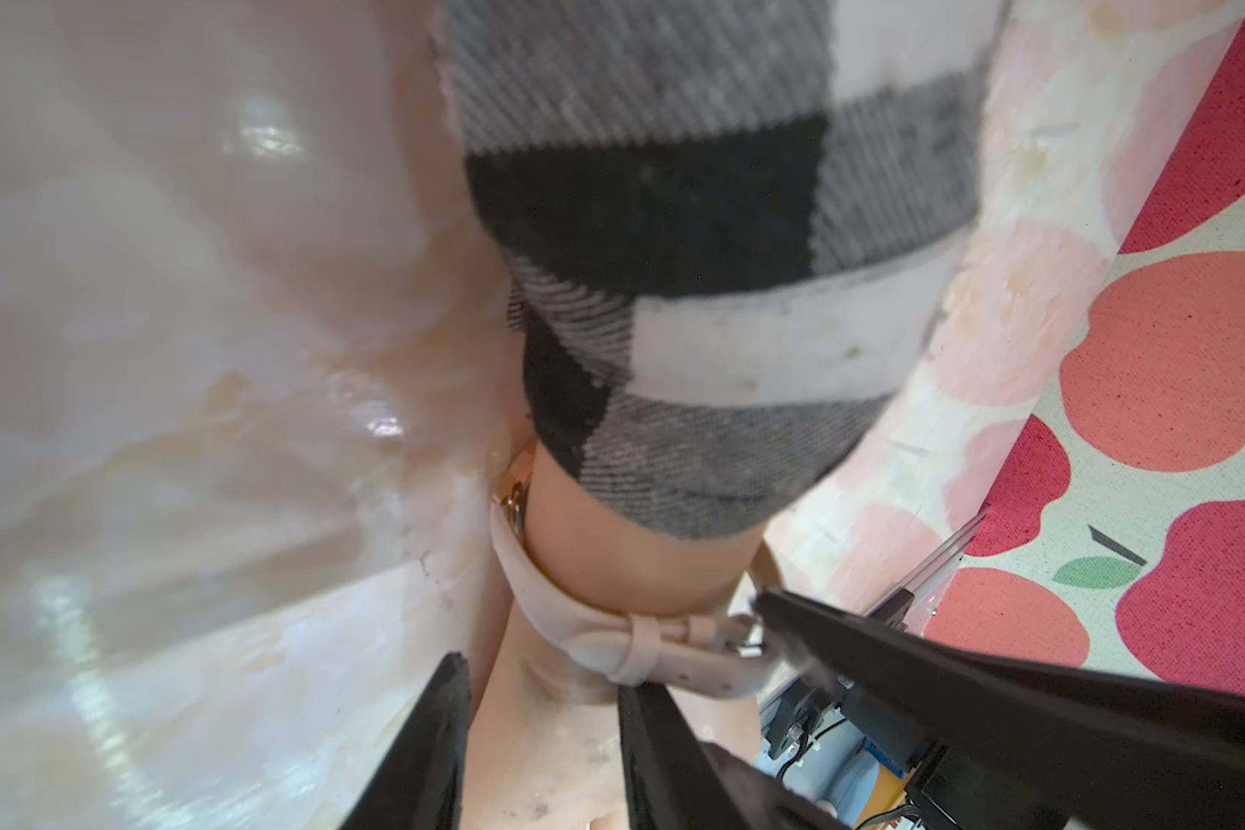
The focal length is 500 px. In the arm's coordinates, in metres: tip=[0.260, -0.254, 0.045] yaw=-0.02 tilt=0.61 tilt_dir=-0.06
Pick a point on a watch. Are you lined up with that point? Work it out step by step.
Watch: pixel (577, 623)
Spot straight below the gripper: (473, 566)
Error right in the image ≈ 0.003 m
Error up in the image ≈ 0.018 m (measured in the arm's xy plane; from this camera angle, the point appears below the landing spot)
Image right, in the arm's axes = (cos(yaw), sin(yaw)) = (cos(-0.02), sin(-0.02)) = (1.000, -0.020)
Image up, in the arm's axes = (-sin(yaw), cos(yaw)) = (0.020, 1.000)
Move = error right × image right + error up × image up = 0.003 × (1.000, -0.020) + 0.018 × (0.020, 1.000) = (0.003, 0.018) m
New position = tip + move = (0.260, -0.254) + (0.003, 0.018) = (0.263, -0.236) m
Distance to move = √(0.003² + 0.018²) = 0.018 m
Lined up (within 0.02 m)? 0.018 < 0.02, so yes
